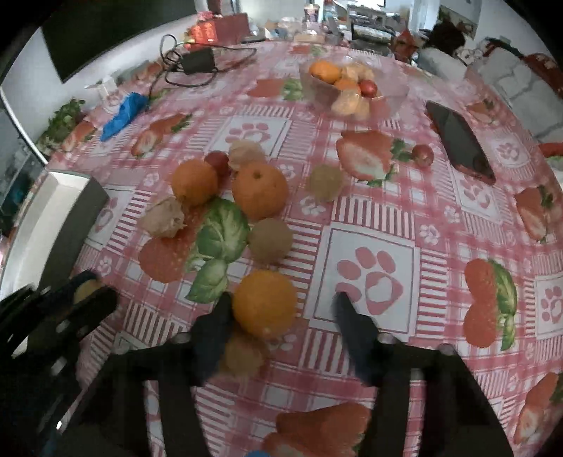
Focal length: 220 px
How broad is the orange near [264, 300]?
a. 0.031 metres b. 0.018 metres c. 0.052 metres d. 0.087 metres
a

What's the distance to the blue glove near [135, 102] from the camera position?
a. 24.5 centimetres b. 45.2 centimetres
a

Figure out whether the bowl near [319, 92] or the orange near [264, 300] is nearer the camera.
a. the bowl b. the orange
b

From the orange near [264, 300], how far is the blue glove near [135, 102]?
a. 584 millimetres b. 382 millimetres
b

